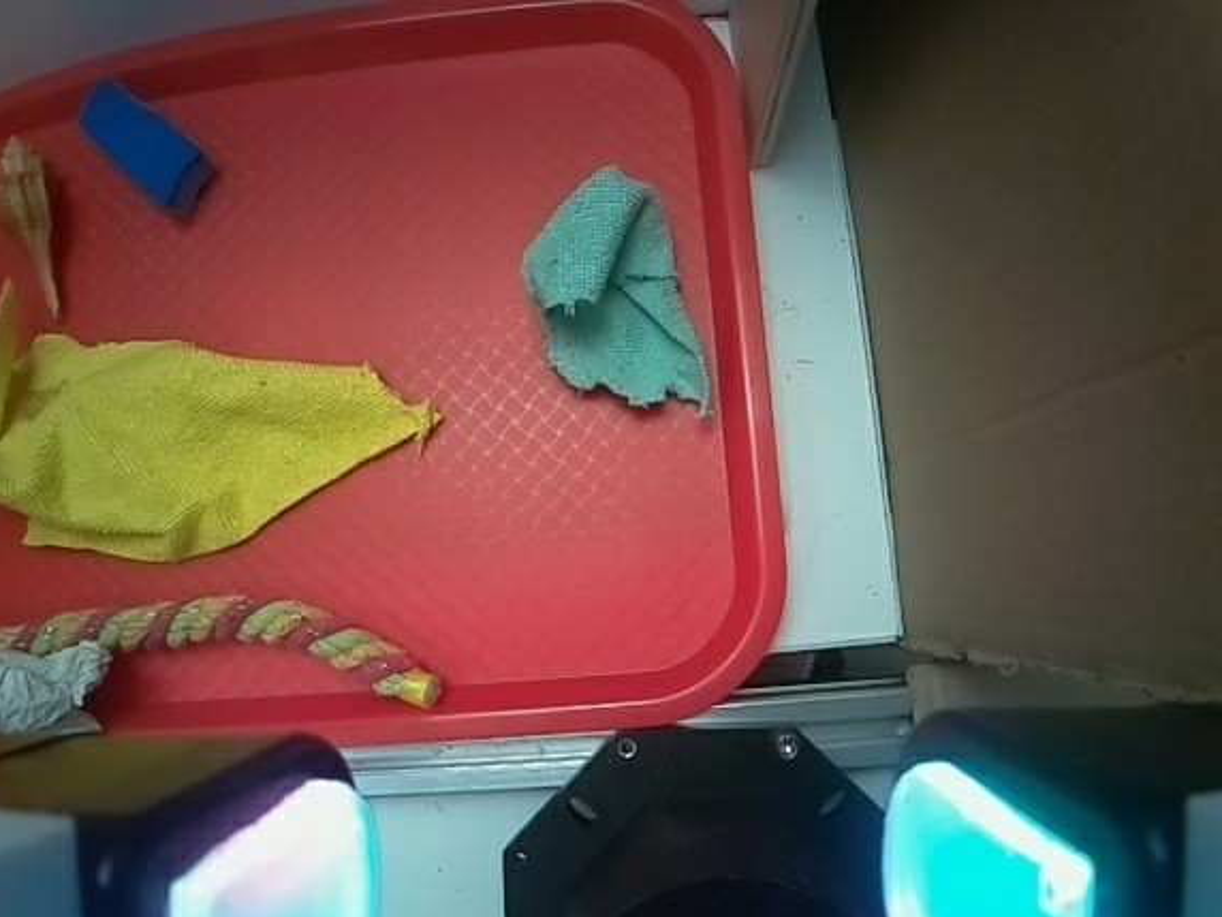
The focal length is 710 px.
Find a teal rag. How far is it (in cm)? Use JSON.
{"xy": [622, 289], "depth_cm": 27.4}
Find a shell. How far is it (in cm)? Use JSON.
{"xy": [24, 210], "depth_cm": 27.1}
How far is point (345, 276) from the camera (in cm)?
28.9
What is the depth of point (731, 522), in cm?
28.0
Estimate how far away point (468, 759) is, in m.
0.28
